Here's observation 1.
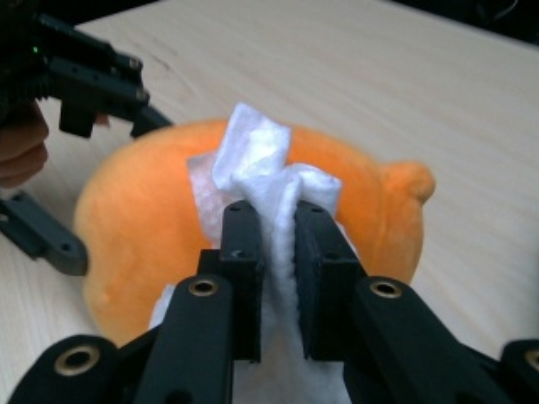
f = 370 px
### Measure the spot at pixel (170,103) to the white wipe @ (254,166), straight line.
26.9 centimeters

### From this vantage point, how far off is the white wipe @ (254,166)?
11.6 centimeters

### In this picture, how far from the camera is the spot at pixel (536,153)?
31.0 centimeters

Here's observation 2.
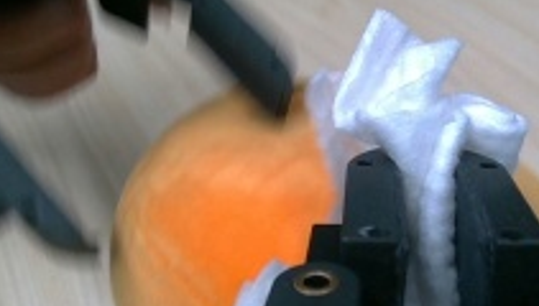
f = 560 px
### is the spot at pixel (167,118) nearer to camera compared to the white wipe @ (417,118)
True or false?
false

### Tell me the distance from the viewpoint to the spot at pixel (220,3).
16.7 centimeters

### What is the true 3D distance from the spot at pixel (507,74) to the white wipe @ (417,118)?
20.7 centimeters

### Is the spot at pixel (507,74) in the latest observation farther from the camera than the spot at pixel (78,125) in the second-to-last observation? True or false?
true

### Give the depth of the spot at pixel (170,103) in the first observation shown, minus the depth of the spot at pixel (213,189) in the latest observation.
22.9 centimeters

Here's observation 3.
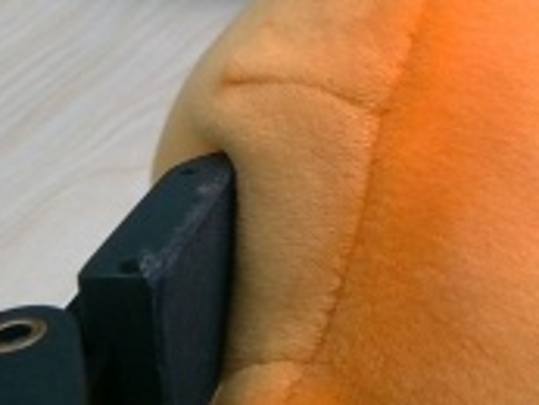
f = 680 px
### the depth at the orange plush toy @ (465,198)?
6.9 centimeters

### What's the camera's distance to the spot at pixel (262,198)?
8.3 centimeters

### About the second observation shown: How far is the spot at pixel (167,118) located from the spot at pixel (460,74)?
16.2 centimeters

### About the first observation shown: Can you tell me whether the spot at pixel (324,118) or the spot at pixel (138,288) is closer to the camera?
the spot at pixel (138,288)

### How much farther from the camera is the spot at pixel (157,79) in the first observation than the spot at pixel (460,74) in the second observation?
9.2 centimeters

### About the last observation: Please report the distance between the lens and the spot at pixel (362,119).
7.5 centimeters

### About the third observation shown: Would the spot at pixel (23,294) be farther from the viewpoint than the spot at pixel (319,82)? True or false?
true

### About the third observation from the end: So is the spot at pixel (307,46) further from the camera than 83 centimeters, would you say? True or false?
false

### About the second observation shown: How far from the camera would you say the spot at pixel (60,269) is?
25.7 centimeters

